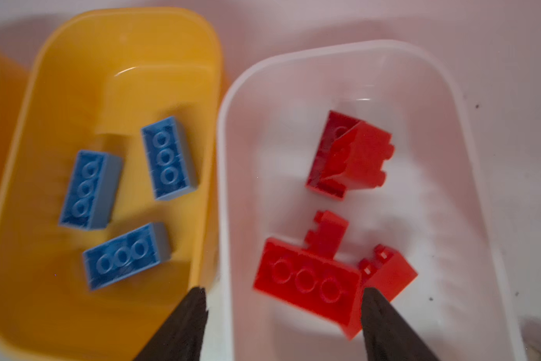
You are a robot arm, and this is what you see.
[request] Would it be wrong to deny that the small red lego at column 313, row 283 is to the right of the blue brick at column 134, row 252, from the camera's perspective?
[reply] yes
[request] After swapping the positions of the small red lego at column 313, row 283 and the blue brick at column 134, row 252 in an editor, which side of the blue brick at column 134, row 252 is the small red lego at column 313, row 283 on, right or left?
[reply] left
